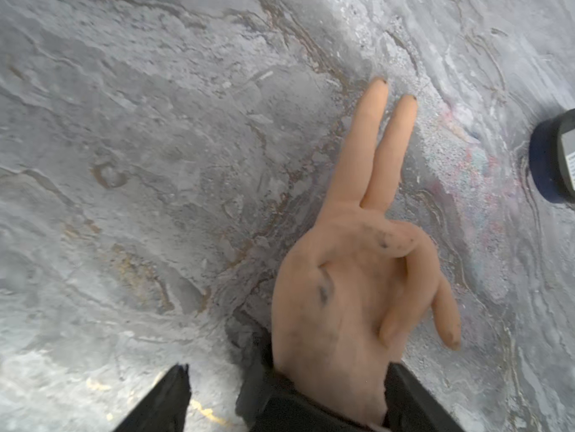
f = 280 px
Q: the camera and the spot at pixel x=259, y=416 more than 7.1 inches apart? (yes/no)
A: no
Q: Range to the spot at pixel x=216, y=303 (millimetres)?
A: roughly 156 millimetres
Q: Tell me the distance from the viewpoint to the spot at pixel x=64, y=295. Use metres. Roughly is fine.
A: roughly 0.13 metres
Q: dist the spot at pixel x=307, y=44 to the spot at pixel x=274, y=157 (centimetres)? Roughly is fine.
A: roughly 8 centimetres
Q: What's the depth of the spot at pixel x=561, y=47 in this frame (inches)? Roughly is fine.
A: roughly 13 inches
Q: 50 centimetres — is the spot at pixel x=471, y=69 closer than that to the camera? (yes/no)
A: yes
